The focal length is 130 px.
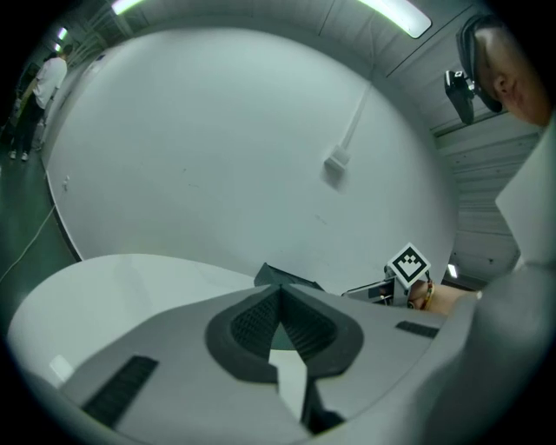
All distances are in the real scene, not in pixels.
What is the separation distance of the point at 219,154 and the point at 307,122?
40.6cm

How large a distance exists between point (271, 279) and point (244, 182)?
0.351 metres

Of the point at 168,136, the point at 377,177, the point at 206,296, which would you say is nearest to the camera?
the point at 206,296

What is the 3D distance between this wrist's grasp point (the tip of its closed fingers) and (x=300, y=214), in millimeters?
417

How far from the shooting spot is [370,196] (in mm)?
568

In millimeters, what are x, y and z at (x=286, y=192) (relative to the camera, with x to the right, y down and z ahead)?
(29, -113, 498)

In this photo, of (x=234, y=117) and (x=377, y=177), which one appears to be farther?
(x=377, y=177)

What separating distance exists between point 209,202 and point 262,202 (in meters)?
0.200

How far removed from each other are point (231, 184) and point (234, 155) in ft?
0.390

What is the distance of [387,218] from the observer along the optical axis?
0.596 metres

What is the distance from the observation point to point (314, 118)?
19.77 inches

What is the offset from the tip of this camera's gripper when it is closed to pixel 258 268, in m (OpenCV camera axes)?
(-0.088, 0.129, 0.383)

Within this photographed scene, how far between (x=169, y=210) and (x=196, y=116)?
1.389ft

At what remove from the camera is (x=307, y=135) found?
50.1cm

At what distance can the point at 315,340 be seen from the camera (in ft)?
0.204

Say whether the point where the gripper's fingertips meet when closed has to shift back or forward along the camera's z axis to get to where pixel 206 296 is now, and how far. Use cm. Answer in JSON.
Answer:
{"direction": "forward", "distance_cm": 13.2}

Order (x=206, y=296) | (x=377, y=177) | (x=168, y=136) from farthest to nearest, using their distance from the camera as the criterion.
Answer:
(x=377, y=177) > (x=168, y=136) > (x=206, y=296)

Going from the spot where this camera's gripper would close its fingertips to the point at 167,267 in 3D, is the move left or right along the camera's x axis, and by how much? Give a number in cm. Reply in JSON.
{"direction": "left", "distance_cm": 26.6}

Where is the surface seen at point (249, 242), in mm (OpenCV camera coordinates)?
(-109, 80, 484)

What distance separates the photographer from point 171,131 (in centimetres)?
40.8

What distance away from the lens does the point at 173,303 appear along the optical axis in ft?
0.566

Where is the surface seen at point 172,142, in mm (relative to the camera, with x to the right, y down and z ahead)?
(-449, -333, 413)

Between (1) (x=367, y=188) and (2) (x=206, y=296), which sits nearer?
(2) (x=206, y=296)

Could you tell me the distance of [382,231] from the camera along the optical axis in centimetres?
59.4

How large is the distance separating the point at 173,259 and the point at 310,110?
30.73 inches

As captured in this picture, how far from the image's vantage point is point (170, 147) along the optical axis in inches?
16.28

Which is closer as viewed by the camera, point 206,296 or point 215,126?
point 206,296
